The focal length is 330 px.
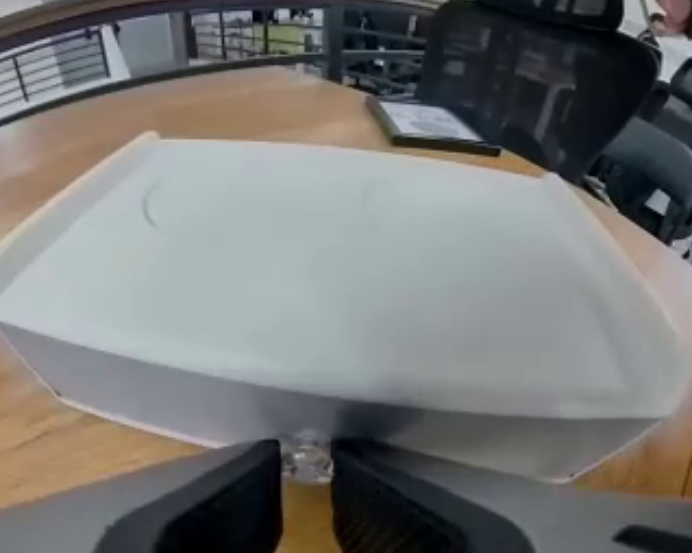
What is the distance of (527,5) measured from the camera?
0.531 m

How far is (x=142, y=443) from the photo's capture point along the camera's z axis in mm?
120

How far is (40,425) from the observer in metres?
0.109

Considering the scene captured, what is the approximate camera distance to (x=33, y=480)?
3.56 inches

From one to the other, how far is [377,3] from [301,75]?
1.776 ft

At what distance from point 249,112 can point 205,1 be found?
529 mm

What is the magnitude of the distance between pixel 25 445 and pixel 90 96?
82.0cm

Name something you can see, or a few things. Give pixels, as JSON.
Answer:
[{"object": "small clear drawer knob", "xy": [310, 460]}, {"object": "box", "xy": [316, 292]}]

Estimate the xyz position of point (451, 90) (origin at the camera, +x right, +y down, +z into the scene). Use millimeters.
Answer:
(254, -434, 700)

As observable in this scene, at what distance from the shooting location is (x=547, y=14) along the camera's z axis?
51.9cm

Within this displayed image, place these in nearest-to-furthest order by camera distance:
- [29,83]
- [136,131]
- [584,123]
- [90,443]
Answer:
[90,443] → [136,131] → [584,123] → [29,83]

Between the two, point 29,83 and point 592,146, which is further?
point 29,83

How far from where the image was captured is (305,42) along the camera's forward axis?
3.146 metres

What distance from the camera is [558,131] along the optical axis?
0.584m

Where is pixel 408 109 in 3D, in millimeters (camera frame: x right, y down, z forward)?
(103, -267, 495)

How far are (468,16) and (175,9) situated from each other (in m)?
0.714

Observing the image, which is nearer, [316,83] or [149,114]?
[149,114]

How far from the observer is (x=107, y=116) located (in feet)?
1.439
